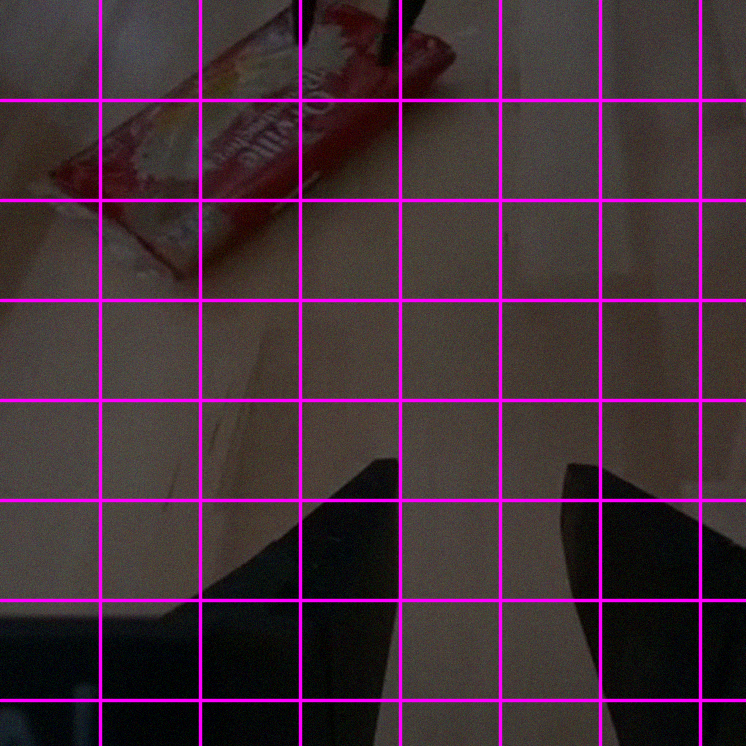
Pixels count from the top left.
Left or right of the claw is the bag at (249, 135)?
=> Left
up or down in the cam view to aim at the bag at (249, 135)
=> Up
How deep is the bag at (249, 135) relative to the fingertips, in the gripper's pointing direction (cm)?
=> 20.5 centimeters
